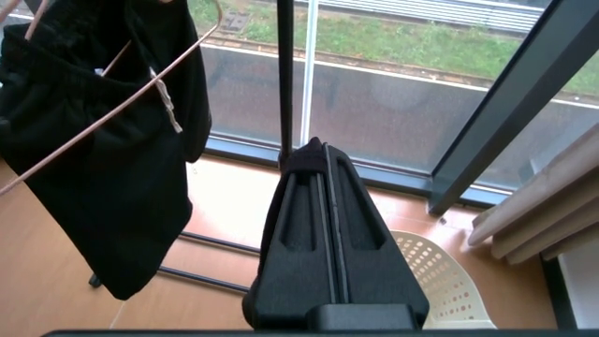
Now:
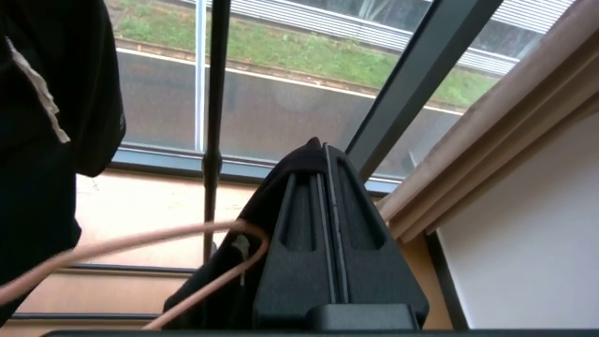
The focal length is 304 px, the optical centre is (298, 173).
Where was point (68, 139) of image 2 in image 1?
[181, 130]
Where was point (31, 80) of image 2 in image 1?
[157, 85]
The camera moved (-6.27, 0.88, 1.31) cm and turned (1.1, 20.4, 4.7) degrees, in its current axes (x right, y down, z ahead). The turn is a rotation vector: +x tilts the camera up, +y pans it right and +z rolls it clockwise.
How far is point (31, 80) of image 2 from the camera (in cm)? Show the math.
In image 1: (157, 85)
Lens distortion: too large to triangulate
Depth ≈ 33.5 cm
